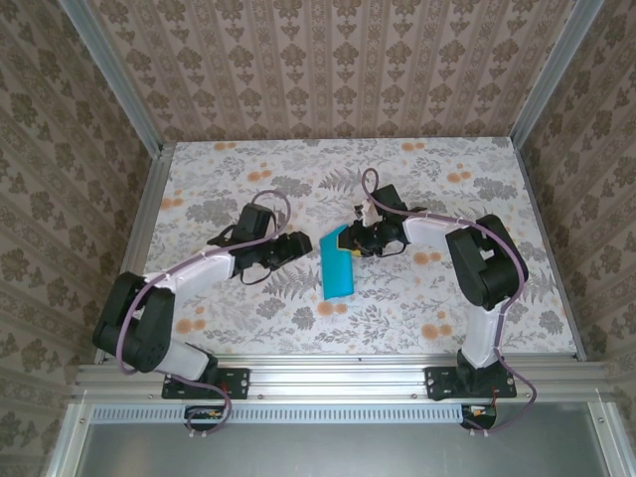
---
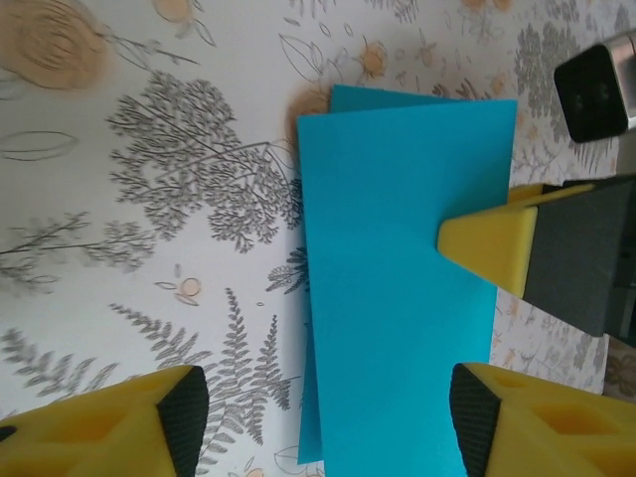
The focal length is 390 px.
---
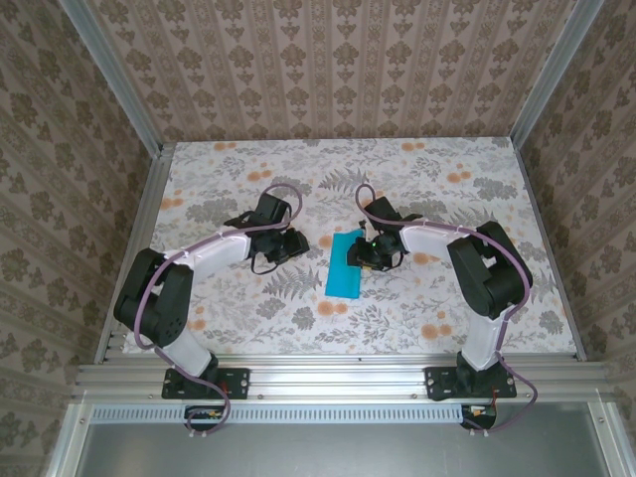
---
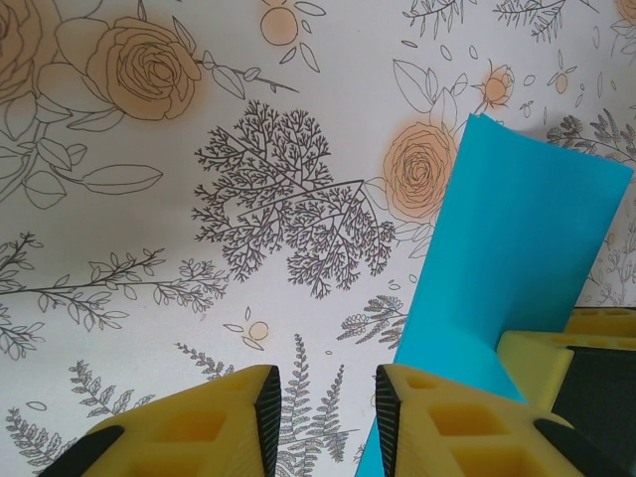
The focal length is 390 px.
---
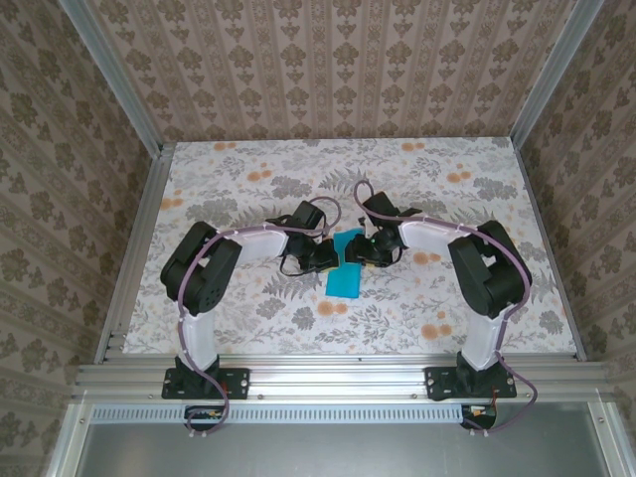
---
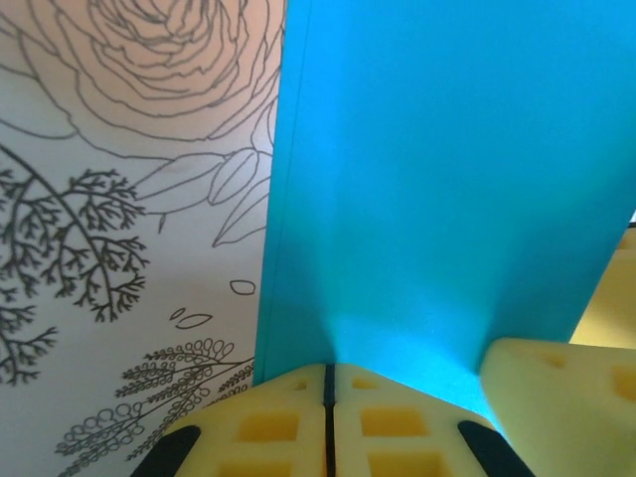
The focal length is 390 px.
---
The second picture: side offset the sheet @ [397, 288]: 32 mm to the right
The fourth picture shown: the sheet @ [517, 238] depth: 194 mm
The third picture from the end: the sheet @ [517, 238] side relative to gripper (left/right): right
